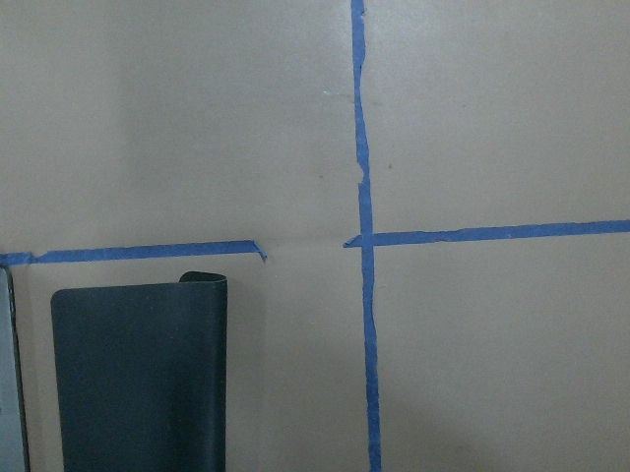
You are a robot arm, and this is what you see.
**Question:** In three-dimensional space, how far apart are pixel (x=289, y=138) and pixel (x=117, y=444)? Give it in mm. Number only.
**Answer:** 279

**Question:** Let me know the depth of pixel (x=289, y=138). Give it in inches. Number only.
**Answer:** 14.1

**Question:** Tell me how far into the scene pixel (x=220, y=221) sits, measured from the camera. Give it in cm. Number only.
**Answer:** 36.1

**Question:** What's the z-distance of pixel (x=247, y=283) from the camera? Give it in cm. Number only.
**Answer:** 36.3

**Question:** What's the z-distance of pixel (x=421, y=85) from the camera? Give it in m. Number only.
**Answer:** 0.355

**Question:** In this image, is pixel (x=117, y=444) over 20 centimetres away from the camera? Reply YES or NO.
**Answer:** YES.

